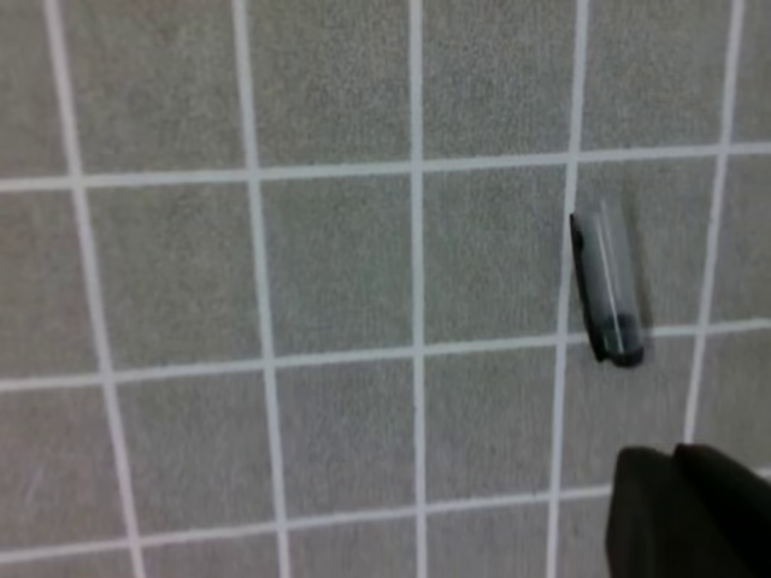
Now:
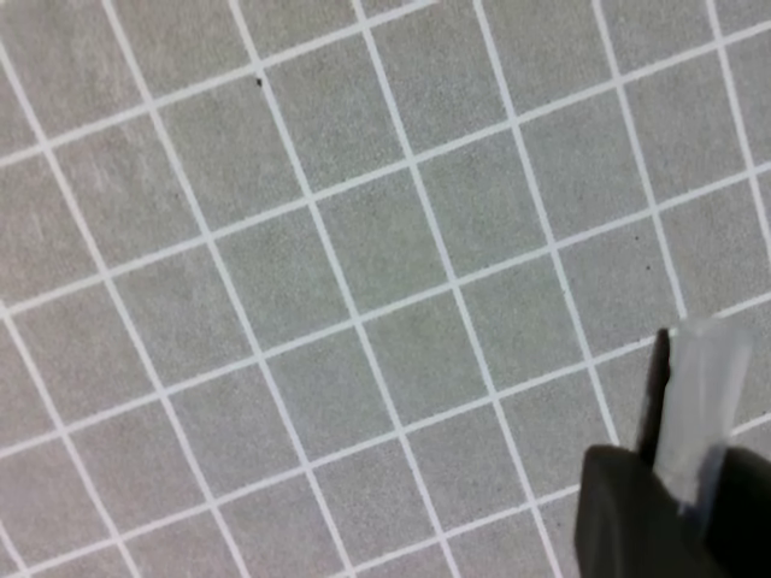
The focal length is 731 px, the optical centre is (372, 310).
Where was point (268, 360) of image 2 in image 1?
[266, 184]
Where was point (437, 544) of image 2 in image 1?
[412, 516]
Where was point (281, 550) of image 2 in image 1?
[190, 476]
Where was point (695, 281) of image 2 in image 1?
out of view
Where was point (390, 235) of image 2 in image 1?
[518, 47]
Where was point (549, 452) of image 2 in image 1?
[600, 429]
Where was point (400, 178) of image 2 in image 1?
out of view
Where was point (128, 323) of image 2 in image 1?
[52, 42]
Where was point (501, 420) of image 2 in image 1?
[557, 371]
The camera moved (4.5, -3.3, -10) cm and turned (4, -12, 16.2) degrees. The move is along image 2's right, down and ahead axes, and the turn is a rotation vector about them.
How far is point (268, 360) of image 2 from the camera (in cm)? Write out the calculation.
In image 1: (266, 184)
Lens distortion: small
Corrected for the turn = (266, 184) rotated by (-4, 12, -16.2) degrees = (395, 249)
Parallax in x = 395 − 268 = 127 px
Pixels from centre = 395 − 372 = 23 px
Depth = (focal length × move right − pixels from centre × move ahead) ÷ parallax = (731 × 4.5 − 23 × (-10)) ÷ 127 = (3289.5 − (-230)) ÷ 127 = 3519.5 ÷ 127 = 27.7 cm
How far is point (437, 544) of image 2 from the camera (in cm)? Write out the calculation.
In image 1: (412, 516)
Lens distortion: small
Corrected for the turn = (412, 516) rotated by (-4, 12, -16.2) degrees = (639, 539)
Parallax in x = 639 − 437 = 202 px
Pixels from centre = 639 − 372 = 267 px
Depth = (focal length × move right − pixels from centre × move ahead) ÷ parallax = (731 × 4.5 − 267 × (-10)) ÷ 202 = (3289.5 − (-2670)) ÷ 202 = 5959.5 ÷ 202 = 29.5 cm
